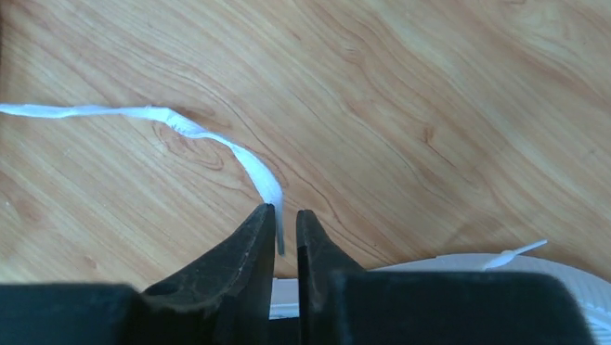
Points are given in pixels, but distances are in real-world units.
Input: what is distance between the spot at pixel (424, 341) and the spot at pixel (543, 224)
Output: 0.204 m
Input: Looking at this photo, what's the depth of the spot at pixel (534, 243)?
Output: 0.203 m
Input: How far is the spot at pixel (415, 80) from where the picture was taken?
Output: 0.197 m
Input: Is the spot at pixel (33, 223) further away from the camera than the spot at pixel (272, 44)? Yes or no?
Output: yes
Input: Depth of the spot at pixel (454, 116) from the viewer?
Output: 0.197 m
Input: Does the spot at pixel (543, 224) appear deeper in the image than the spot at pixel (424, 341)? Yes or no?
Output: yes
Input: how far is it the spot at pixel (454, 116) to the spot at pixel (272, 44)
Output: 0.098 m
